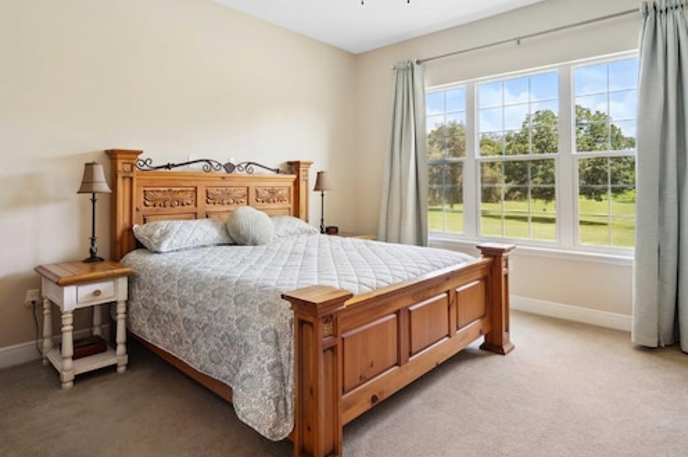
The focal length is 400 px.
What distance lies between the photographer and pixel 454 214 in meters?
4.55

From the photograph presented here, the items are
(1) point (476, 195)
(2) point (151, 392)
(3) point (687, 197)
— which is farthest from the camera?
(1) point (476, 195)

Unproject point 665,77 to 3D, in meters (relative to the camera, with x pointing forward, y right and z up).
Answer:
(3.07, 2.41, 1.15)

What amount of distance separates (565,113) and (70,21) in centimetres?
416

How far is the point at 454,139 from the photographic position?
4509 mm

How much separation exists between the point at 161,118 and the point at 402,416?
290 cm

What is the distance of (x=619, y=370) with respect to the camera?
2.78 m

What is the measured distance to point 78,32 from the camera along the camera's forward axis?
2815 millimetres

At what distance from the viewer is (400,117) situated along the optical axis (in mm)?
4594

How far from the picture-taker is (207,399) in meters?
2.33

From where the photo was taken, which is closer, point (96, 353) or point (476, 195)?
point (96, 353)

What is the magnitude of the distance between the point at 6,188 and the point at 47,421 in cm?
153

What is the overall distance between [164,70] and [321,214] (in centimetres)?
232

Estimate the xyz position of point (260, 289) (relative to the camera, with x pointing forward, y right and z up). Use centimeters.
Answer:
(193, -40, -29)

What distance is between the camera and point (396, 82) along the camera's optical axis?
466cm

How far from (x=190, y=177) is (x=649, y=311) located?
12.4ft

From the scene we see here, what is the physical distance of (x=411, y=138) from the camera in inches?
178

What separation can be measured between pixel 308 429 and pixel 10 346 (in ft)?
7.66

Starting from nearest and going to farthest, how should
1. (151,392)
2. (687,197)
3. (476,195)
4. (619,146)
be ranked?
(151,392) → (687,197) → (619,146) → (476,195)

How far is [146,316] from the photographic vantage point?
2.58 metres

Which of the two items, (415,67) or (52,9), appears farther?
(415,67)

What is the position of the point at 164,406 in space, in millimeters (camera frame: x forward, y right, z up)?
(2252, -993, -971)

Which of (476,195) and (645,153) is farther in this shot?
(476,195)
